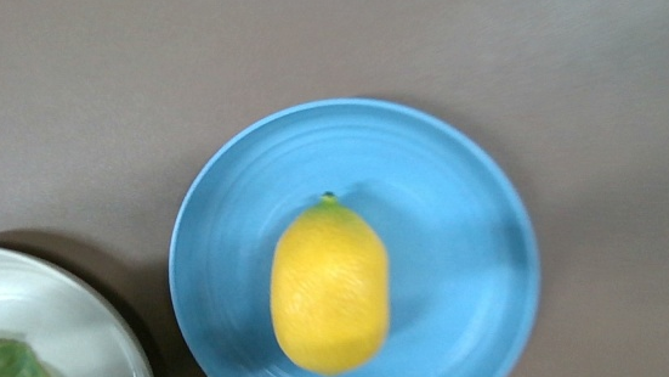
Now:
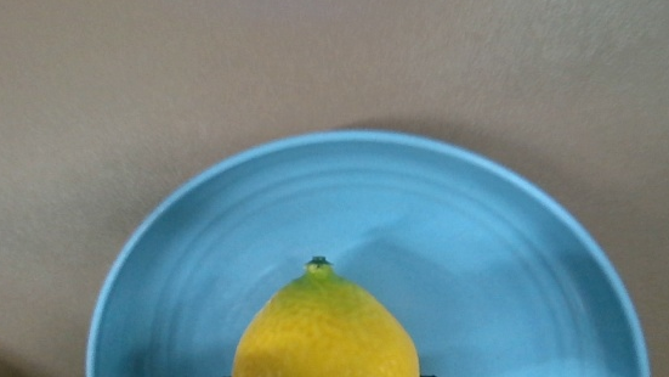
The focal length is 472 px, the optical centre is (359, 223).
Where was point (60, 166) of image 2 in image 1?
[151, 117]
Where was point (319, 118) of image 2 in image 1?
[332, 92]
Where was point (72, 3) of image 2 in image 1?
[168, 6]
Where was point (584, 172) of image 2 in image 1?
[508, 136]
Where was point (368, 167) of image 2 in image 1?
[362, 124]
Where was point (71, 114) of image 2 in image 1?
[161, 82]
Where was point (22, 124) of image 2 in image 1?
[127, 87]
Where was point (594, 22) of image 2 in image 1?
[516, 36]
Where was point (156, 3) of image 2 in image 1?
[225, 9]
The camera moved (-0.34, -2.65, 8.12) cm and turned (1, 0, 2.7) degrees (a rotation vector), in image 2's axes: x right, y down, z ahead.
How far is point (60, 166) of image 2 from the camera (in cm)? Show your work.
Match in image 1: (151, 117)
Lens distortion: small
Corrected for the turn = (151, 117) rotated by (-1, 0, -2.7) degrees = (147, 135)
Disparity in x = 147 - 60 = 87 px
Pixels from centre = 147 - 359 = -212 px
Depth = (focal length * move right - pixels from centre * move ahead) / disparity = (472 * (-0.34) - (-212) * 8.12) / 87 = (-160.48 - (-1721.44)) / 87 = 1560.96 / 87 = 17.9 cm
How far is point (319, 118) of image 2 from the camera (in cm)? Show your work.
Match in image 1: (332, 92)
Lens distortion: small
Corrected for the turn = (332, 92) rotated by (-1, 0, -2.7) degrees = (326, 102)
Disparity in y = 102 - 118 = -16 px
Pixels from centre = 102 - 223 = -121 px
Depth = (focal length * move down - pixels from centre * move ahead) / disparity = (472 * (-2.65) - (-121) * 8.12) / (-16) = (-1250.8 - (-982.52)) / (-16) = -268.28 / (-16) = 16.8 cm
